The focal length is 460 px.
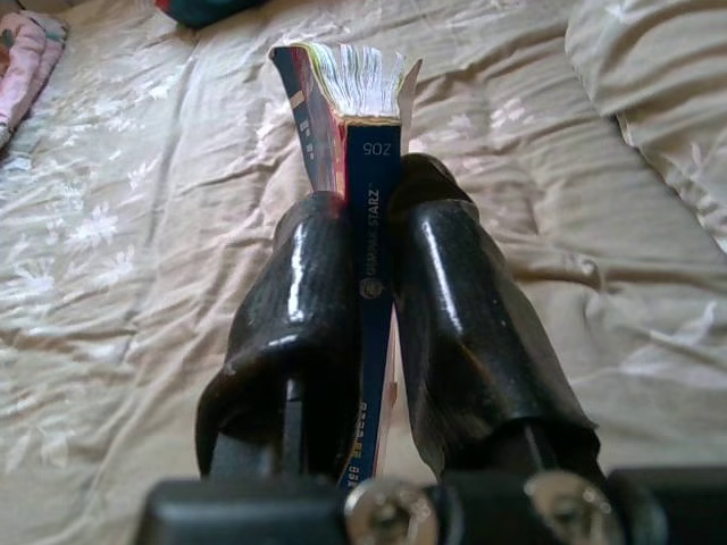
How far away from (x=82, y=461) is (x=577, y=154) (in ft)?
1.783

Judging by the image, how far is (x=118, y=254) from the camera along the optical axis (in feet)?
1.831

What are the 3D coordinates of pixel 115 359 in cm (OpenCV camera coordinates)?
(-24.4, 9.2, 45.3)

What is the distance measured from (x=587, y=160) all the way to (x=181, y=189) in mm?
494

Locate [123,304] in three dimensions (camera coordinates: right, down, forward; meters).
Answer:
(-0.261, 0.041, 0.500)

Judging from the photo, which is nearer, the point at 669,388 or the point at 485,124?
the point at 669,388

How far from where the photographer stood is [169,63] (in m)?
0.860

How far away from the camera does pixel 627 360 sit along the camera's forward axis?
317 millimetres

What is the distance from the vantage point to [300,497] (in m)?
0.052

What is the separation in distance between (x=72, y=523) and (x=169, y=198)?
0.385 meters

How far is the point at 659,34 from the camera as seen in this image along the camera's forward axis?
39.1 centimetres

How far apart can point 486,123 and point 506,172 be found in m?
0.088

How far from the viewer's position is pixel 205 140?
0.666 m

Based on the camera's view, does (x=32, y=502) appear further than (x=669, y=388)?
Yes

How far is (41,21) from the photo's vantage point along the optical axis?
1.038 meters

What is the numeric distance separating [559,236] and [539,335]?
0.360 m

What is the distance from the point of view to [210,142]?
657mm

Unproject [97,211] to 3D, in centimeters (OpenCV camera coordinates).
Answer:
(-36.5, -7.8, 63.1)

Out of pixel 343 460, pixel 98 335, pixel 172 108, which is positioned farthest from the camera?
pixel 172 108

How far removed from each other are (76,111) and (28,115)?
12.2 cm

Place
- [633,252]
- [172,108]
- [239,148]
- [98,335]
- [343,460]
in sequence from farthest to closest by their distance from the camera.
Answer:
[172,108] → [239,148] → [98,335] → [633,252] → [343,460]

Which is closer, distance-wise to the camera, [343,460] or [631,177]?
[343,460]

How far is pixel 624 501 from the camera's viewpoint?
2.12 inches
